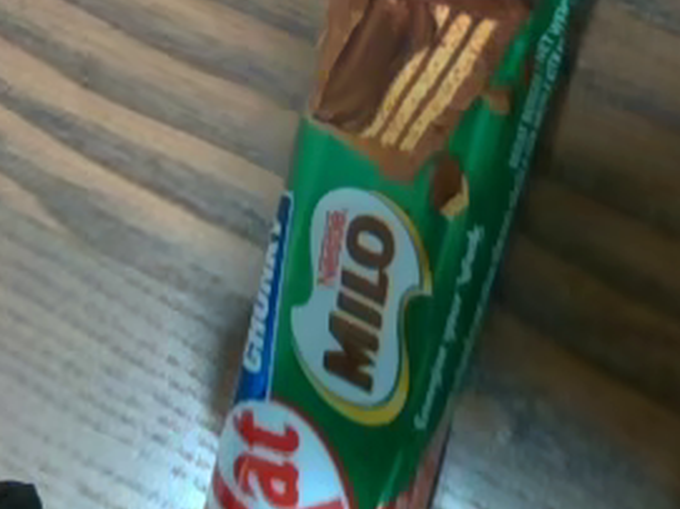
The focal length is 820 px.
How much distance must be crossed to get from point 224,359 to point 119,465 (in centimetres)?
2.5

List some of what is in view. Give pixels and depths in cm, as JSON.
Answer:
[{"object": "green-and-red KitKat Milo bar", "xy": [395, 292], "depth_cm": 9.7}]

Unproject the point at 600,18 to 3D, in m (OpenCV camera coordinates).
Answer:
(0.035, -0.032, 0.106)

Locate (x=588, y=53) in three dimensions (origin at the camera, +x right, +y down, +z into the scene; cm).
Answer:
(3.4, -2.7, 10.7)

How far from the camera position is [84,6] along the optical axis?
0.128 m

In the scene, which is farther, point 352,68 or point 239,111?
point 239,111

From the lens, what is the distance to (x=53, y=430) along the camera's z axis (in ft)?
0.443

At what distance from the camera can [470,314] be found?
10.2 cm

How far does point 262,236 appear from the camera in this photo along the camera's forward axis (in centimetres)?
12.2

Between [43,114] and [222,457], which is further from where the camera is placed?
[43,114]

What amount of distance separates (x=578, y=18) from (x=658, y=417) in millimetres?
55

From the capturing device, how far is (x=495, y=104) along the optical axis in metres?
0.094

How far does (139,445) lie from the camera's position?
13.1cm

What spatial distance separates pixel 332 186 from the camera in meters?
0.098

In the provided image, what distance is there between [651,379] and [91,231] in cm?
8.6

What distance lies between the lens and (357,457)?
99mm
